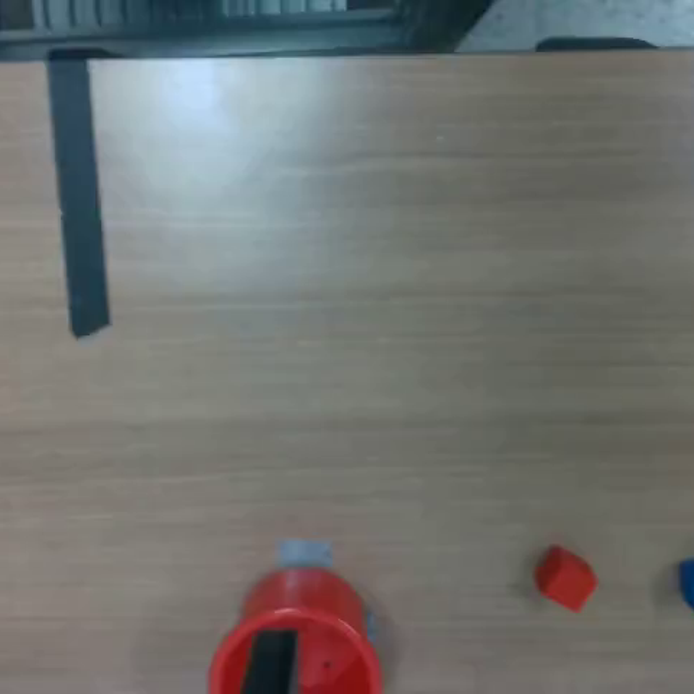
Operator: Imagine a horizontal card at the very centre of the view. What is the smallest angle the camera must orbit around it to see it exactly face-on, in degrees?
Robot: 11°
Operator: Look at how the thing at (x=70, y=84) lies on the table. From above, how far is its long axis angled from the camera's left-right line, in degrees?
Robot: 89°
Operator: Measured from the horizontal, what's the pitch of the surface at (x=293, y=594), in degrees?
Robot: 82°
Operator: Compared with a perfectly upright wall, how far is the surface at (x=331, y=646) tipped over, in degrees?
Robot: 88°
